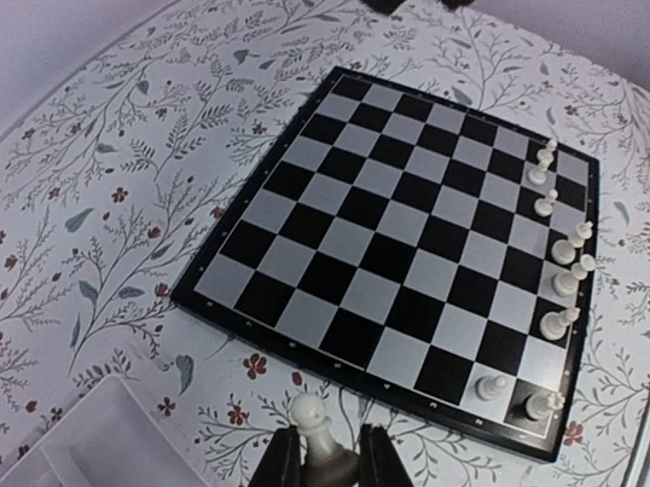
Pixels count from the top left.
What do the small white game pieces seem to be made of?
They look like they're made of plastic.
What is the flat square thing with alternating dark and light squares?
A chessboard
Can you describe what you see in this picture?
Black gripper fingers hold a white chess piece near a chessboard with several white pieces along one side, all on a surface with a floral pattern.
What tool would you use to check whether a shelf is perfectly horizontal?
A spirit level
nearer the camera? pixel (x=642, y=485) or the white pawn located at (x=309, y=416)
Measured from the camera, the closer of pixel (x=642, y=485) and the white pawn located at (x=309, y=416) is the white pawn located at (x=309, y=416).
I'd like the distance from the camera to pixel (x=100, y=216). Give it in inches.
The depth at pixel (x=100, y=216) is 12.9 in.
